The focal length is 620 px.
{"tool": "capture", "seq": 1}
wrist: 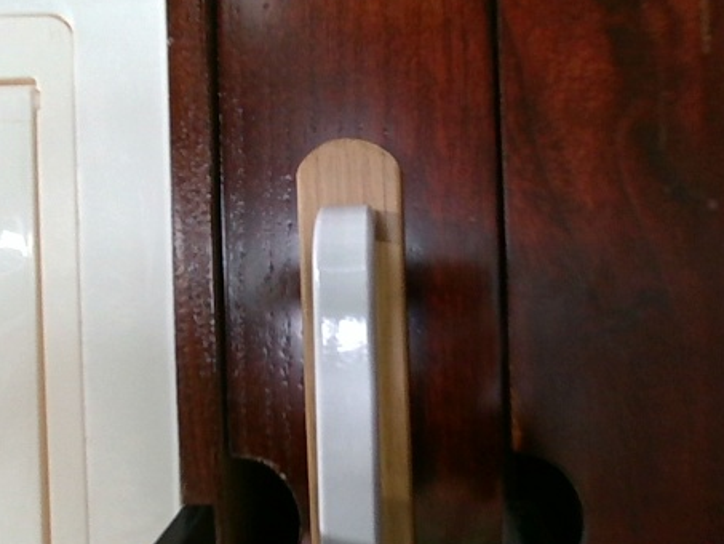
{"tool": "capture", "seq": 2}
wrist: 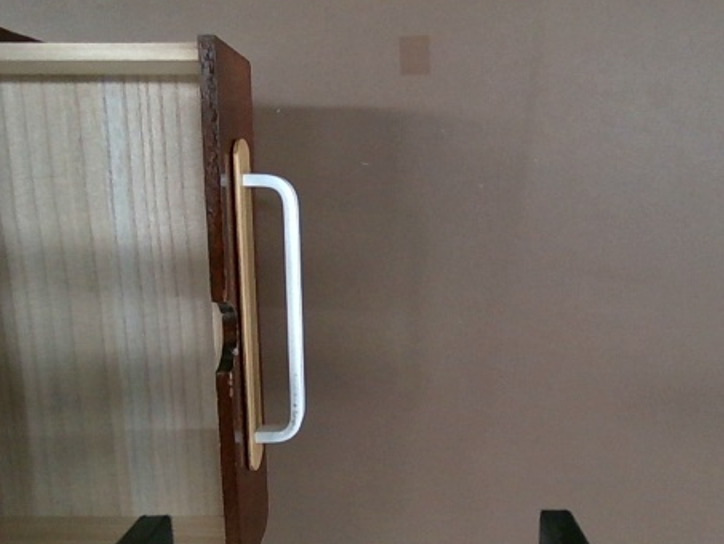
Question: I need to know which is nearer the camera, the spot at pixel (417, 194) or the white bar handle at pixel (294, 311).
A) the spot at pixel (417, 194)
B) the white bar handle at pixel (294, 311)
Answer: B

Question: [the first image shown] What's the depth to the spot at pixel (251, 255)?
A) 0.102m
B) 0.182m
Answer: B

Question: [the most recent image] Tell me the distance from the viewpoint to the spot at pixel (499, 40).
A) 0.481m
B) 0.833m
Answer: A

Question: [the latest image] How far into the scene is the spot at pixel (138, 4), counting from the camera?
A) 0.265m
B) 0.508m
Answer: B

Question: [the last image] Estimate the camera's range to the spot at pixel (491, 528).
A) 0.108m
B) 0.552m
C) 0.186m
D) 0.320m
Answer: B

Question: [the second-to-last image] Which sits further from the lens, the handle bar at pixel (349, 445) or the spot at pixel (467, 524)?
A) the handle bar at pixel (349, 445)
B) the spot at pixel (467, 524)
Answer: B

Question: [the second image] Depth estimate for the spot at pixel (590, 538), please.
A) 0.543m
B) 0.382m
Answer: A

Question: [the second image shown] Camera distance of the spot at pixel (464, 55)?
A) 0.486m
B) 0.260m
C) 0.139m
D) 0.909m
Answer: A

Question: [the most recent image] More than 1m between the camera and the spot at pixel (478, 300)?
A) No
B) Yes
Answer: A

